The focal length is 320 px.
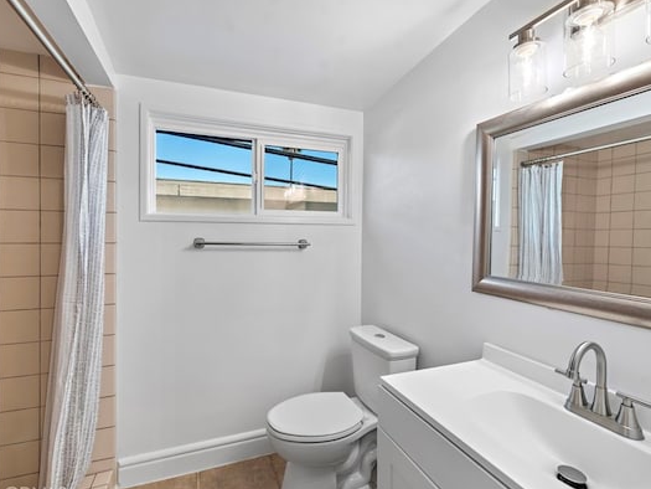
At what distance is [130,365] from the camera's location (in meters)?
1.62

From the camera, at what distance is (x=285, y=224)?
1928 mm

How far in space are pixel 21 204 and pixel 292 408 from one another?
1609 mm

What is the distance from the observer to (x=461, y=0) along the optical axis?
123 cm

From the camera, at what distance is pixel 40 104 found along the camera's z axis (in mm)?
1407

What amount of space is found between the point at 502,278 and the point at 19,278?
6.87 feet

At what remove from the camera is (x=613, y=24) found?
91 centimetres

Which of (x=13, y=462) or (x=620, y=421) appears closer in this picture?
(x=620, y=421)

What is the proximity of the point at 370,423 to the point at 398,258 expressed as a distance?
2.69 ft

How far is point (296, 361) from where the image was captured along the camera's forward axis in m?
1.99

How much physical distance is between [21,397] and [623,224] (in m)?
2.43

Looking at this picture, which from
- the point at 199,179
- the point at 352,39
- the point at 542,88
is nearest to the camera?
the point at 542,88

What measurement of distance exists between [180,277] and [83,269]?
0.47 meters

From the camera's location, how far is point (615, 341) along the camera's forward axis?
93 centimetres

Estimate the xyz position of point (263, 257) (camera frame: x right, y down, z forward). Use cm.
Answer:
(-38, 8, 187)

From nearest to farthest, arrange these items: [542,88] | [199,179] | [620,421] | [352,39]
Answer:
[620,421] < [542,88] < [352,39] < [199,179]

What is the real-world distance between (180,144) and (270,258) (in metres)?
0.84

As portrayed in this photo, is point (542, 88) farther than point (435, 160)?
No

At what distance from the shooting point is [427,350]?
156cm

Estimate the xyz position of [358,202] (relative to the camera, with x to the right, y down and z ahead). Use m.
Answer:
(0.21, -0.28, 2.13)

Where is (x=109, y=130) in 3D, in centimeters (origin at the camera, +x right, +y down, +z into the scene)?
(-108, -57, 151)

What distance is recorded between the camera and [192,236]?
1710mm

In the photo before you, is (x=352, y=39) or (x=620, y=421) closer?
(x=620, y=421)
